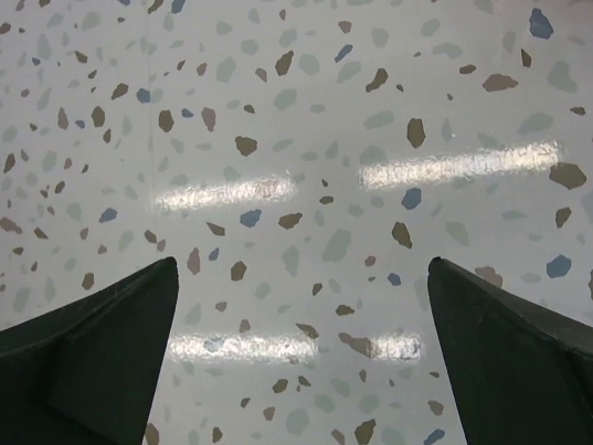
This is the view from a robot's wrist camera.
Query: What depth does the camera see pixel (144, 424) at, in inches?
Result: Approximately 4.7 inches.
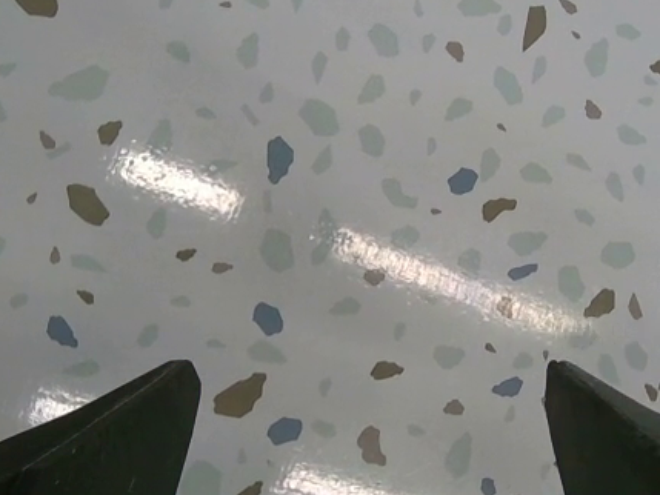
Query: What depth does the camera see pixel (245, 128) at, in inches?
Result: Approximately 11.2 inches.
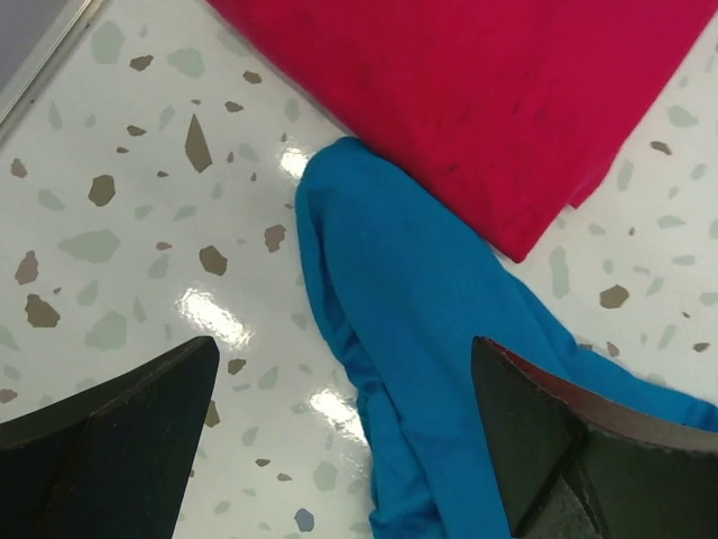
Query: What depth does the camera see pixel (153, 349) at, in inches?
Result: Approximately 10.3 inches.
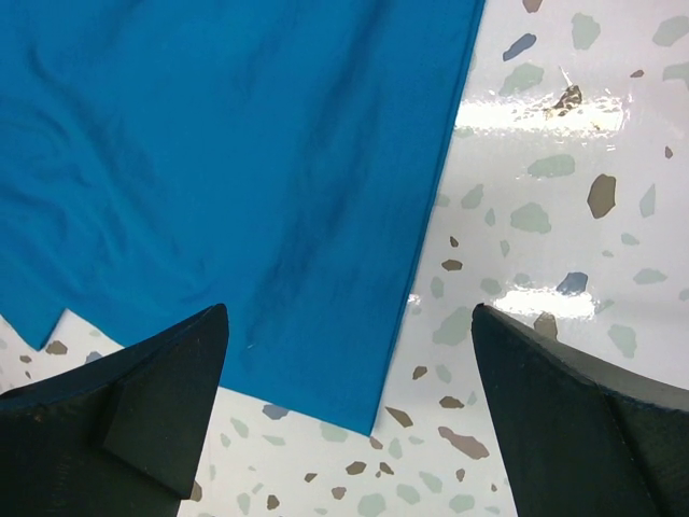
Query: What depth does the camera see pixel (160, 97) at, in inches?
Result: Approximately 9.4 inches.
